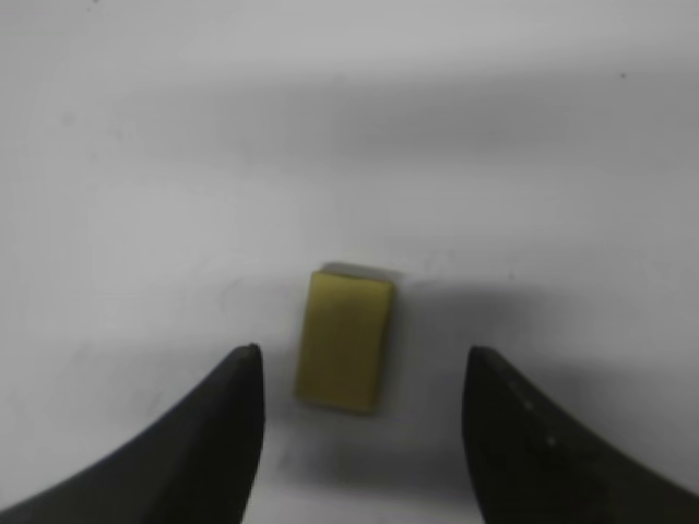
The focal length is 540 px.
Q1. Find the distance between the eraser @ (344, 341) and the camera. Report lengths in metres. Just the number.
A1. 0.134

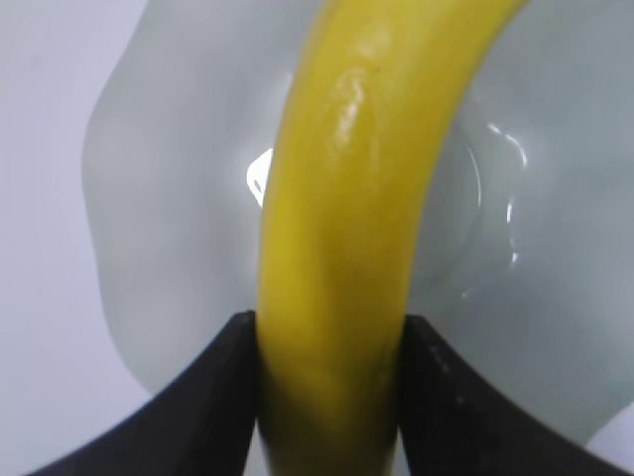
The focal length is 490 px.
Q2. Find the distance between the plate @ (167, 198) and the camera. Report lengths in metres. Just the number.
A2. 0.203

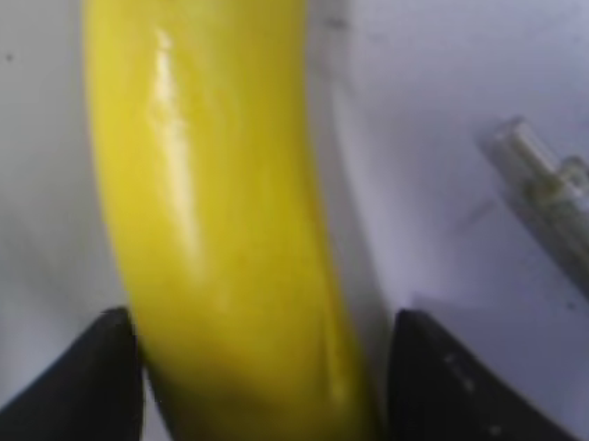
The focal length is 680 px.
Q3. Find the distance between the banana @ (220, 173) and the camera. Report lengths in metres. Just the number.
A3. 0.098

